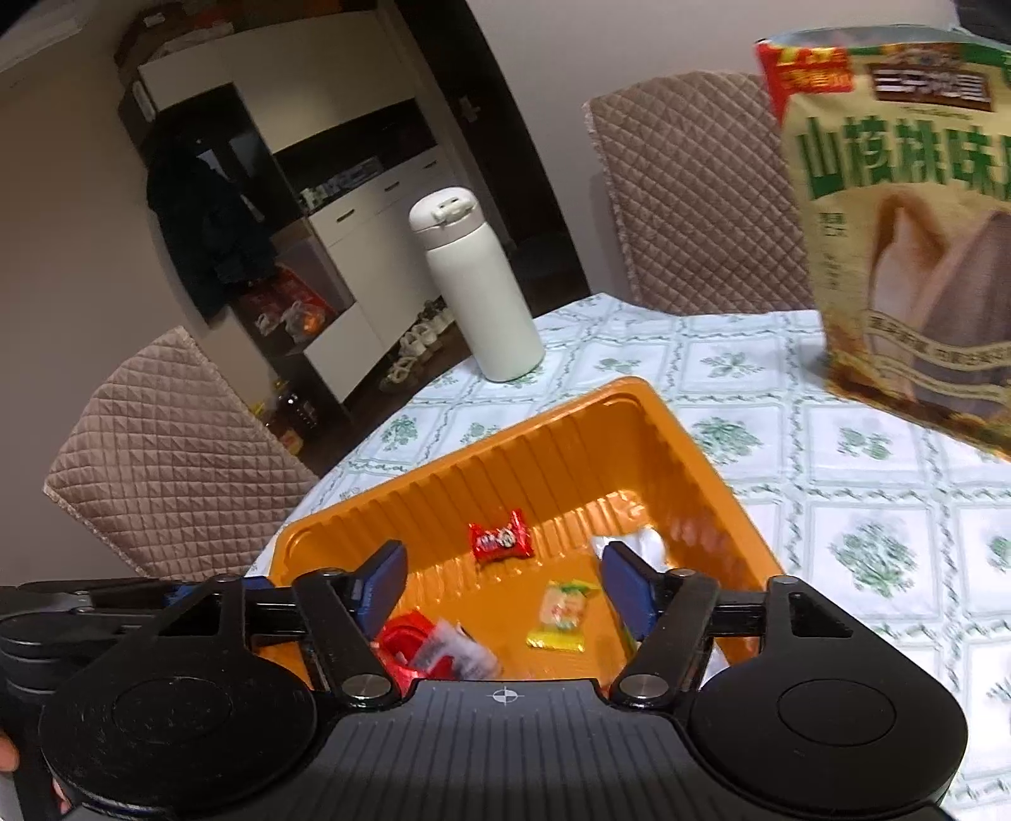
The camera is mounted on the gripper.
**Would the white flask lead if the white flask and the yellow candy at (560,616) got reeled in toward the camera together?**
No.

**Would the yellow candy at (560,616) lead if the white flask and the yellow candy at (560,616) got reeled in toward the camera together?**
Yes.

